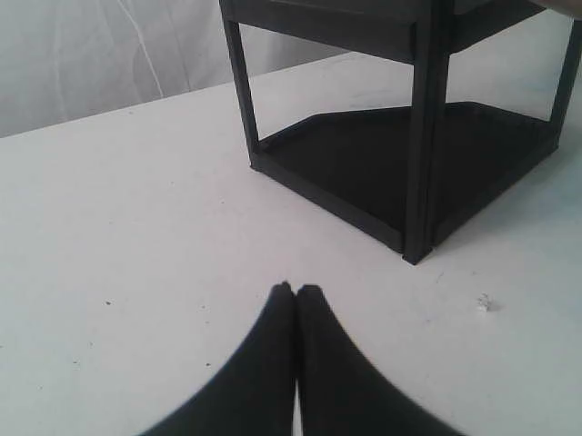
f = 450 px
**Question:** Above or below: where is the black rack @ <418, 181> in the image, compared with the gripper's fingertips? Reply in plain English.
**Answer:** In the image, the black rack @ <418, 181> is above the gripper's fingertips.

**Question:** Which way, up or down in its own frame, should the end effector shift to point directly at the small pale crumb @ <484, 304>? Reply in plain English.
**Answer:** In the gripper's frame, pointing straight at the small pale crumb @ <484, 304> requires the gripper to move down.

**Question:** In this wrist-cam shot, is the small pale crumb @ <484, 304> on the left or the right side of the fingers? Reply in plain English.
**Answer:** With respect to the fingers, the small pale crumb @ <484, 304> is located on the right.

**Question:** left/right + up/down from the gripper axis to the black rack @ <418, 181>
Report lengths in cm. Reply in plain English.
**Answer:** To center the black rack @ <418, 181> on the tool axis, the gripper moves 8.4 cm right and 2.1 cm down.

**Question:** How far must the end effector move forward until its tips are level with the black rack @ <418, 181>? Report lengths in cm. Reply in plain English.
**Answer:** The remaining forward travel before the fingers are even with the black rack @ <418, 181> is 18.0 cm.

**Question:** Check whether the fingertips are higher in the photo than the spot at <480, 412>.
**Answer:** Yes.

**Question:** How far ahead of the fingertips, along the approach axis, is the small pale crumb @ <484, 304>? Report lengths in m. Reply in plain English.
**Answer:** Along the gripper's pointing direction, the small pale crumb @ <484, 304> lies ahead of the fingertips by 0.153 m.

